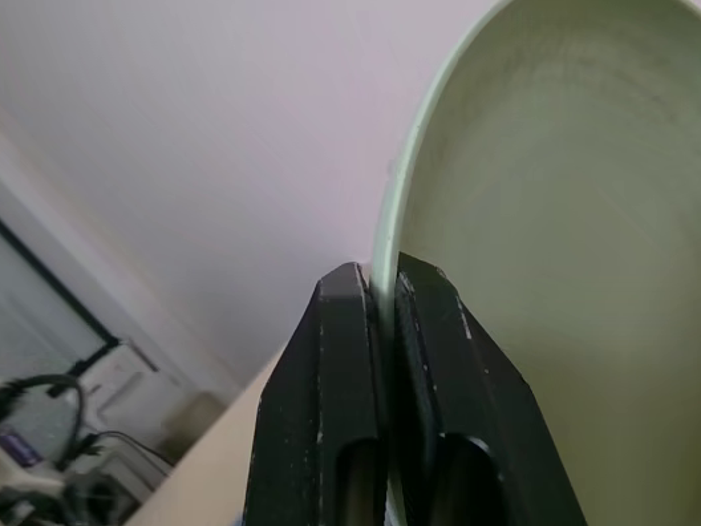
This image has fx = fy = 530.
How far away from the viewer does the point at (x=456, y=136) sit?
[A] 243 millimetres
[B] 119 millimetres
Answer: [B]
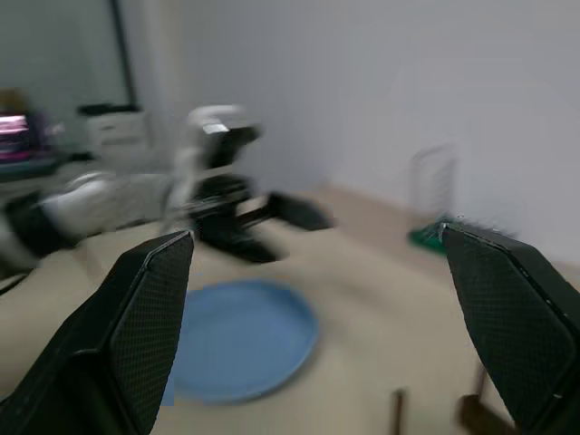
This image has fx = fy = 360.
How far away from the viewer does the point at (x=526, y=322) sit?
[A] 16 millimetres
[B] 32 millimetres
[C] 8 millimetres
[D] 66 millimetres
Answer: [D]
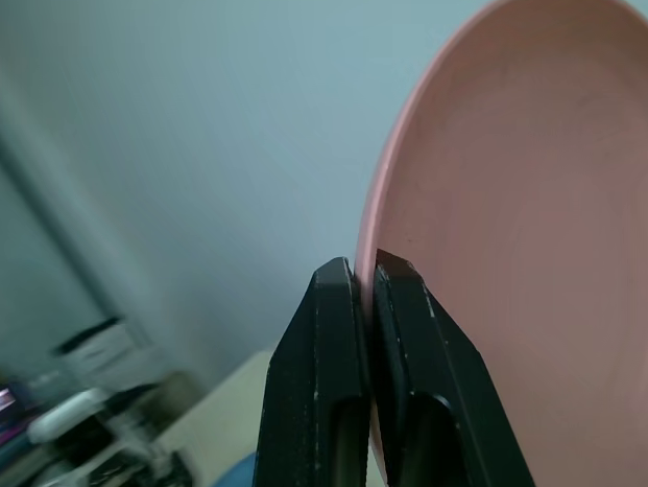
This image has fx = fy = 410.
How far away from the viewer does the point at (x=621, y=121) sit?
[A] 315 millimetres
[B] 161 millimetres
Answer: [B]
